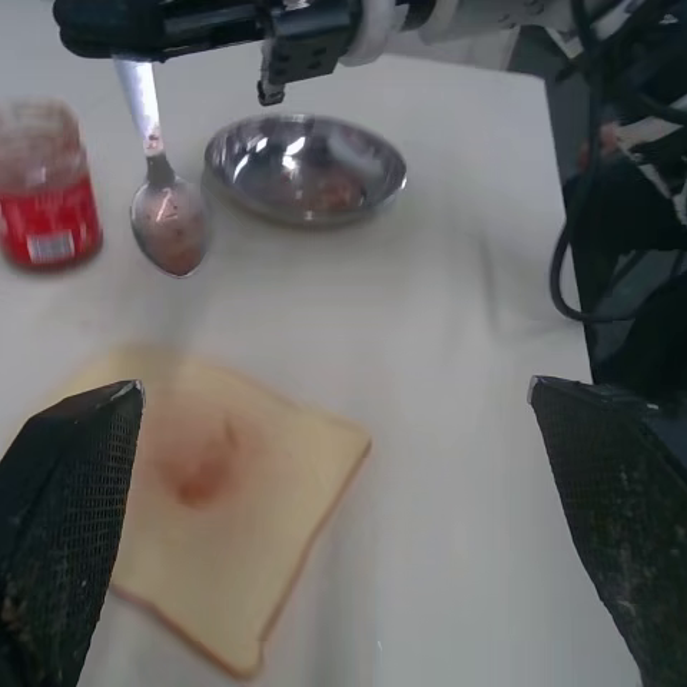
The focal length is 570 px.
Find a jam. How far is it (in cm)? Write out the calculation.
Location: (36, 188)
Edges: (17, 100), (51, 269)
Apparent size = sqrt((51 - 17)**2 + (269 - 100)**2) = 172 px
Actual size ~ 8.9 cm
Depth = focal length * actual size / apparent size = 570 * 8.9 / 172 = 29.5 cm
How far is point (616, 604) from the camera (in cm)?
7.6
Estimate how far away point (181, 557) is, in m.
0.209
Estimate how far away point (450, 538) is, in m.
0.226
